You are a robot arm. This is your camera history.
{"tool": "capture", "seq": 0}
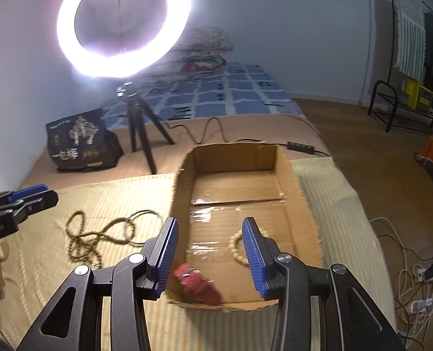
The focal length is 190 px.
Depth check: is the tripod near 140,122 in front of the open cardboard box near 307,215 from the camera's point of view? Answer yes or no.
No
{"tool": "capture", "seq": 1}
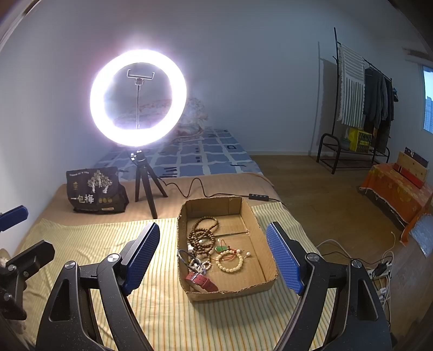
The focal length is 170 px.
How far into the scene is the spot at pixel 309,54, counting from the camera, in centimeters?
129.1
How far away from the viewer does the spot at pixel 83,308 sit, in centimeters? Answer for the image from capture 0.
4.3
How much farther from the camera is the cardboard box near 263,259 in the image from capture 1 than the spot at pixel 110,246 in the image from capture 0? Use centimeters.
4.7
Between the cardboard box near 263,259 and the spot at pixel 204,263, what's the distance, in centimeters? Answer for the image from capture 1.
12.5
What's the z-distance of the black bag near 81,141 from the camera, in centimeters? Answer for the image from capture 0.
39.0
